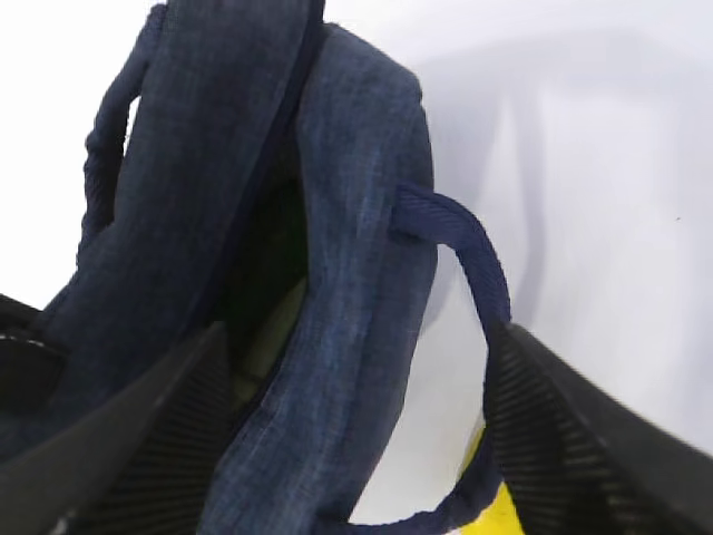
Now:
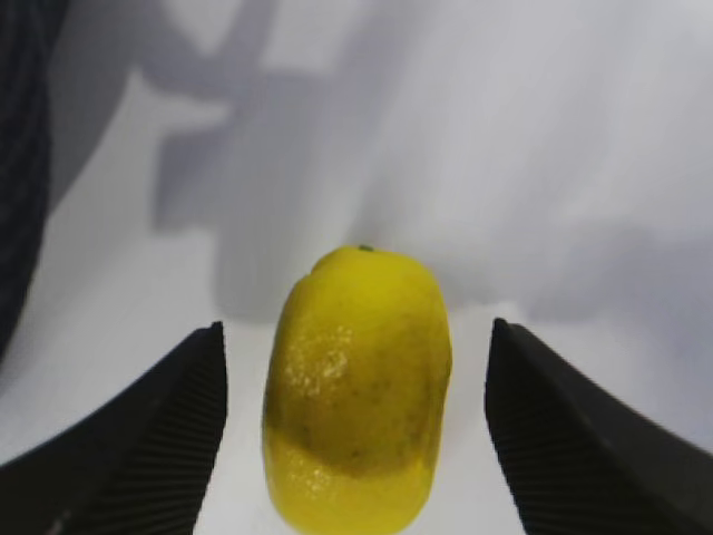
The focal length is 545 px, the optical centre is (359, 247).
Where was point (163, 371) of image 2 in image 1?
on the gripper
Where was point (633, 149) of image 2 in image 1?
[660, 394]
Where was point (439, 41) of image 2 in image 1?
[566, 311]
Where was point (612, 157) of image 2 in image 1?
[648, 395]
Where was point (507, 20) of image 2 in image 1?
[604, 309]
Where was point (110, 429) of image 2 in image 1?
on the gripper
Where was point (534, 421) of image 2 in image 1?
on the gripper
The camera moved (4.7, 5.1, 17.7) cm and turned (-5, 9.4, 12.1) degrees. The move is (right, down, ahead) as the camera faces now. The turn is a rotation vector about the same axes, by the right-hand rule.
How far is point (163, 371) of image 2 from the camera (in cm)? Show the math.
Same point in image 1: it moves with the camera, so can't triangulate
Depth by eye ≈ 9.6 cm
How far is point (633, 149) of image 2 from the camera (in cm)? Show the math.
Same point in image 1: (660, 394)
Lens distortion: small
Corrected for the turn = (660, 394) rotated by (5, -9.4, -12.1) degrees = (566, 284)
Shift in y = 284 - 149 = 135 px
Pixels from centre = 284 - 247 = 37 px
Depth = (focal length * move down - pixels from centre * move ahead) / shift = (545 * 5.1 - 37 * 17.7) / 135 = (2779.5 - 654.9) / 135 = 2124.6 / 135 = 15.7 cm
